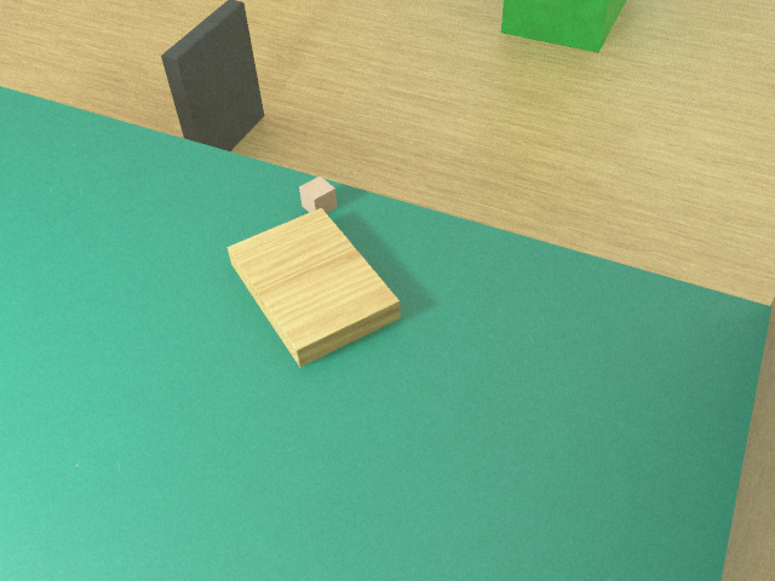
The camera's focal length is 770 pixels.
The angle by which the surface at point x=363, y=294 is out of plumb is 90 deg.
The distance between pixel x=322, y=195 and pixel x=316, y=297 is 18.8 centimetres.
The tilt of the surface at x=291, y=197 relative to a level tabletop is 0 deg.
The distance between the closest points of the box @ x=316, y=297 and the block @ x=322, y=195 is 1.7 centimetres.
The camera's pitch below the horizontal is 48 deg.
